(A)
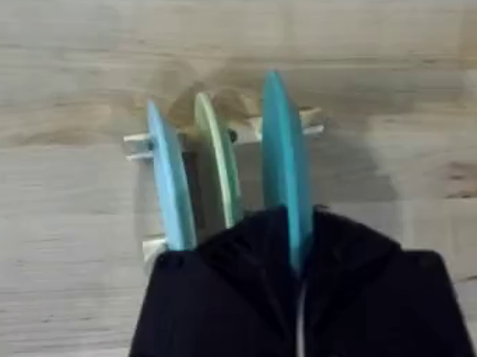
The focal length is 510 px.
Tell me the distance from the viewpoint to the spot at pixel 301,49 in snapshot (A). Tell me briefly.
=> Estimated at 339 millimetres.
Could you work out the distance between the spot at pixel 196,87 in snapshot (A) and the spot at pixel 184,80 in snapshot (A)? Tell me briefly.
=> About 8 millimetres apart.
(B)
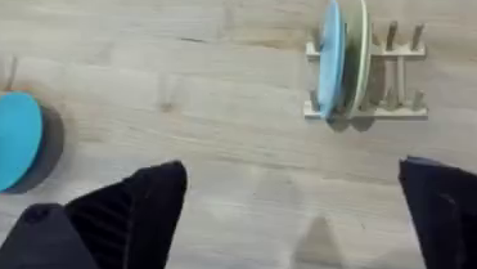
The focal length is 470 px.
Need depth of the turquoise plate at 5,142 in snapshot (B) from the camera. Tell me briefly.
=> Roughly 558 millimetres.
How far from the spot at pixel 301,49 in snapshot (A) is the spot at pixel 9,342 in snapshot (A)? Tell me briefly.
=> roughly 271 millimetres
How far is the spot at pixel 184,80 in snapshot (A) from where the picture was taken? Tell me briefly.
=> Roughly 339 millimetres.
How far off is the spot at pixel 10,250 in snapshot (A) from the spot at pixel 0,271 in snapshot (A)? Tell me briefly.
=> Best guess: 15 millimetres.
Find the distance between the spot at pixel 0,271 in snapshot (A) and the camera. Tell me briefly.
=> Close to 345 millimetres.
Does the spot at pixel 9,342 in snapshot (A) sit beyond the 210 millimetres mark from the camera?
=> yep
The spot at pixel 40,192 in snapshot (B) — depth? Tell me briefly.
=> Its depth is about 547 millimetres.
